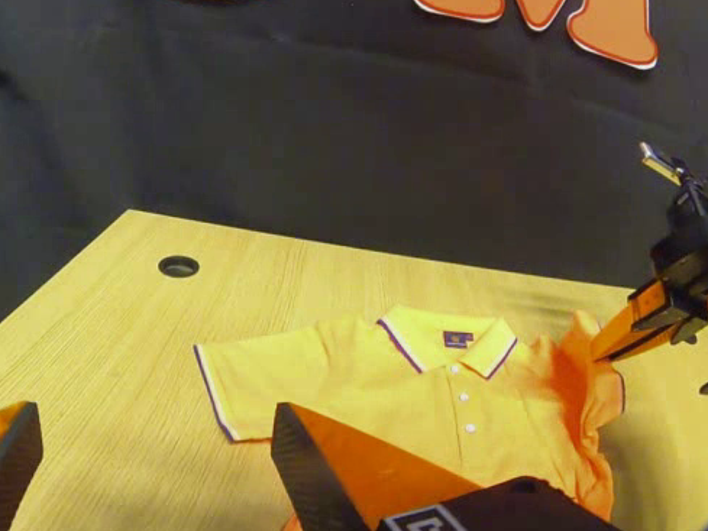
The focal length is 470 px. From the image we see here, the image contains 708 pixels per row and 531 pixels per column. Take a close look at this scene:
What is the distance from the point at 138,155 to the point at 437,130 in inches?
18.81

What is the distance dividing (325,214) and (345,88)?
0.23 m

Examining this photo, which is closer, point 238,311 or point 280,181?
point 238,311

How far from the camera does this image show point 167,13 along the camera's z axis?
0.54 meters

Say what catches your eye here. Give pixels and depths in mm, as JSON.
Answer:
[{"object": "tabletop", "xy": [99, 407], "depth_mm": 379}]

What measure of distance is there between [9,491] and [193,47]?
66.1cm

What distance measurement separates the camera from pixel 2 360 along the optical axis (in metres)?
0.38

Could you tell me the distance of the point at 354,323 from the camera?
1.918ft

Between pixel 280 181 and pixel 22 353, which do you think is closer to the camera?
pixel 22 353

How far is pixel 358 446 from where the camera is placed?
0.437 feet

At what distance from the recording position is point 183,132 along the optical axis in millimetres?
651

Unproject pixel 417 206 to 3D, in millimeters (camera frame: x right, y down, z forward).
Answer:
(105, -101, 733)

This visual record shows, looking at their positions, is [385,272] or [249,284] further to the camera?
[385,272]

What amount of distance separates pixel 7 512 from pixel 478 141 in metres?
0.70

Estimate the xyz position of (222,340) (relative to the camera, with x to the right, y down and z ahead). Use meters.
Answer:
(-0.147, 0.101, 0.517)

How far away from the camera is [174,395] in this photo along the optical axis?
0.42 meters

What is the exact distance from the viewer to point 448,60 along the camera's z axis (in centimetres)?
58.8

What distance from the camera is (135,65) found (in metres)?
0.58
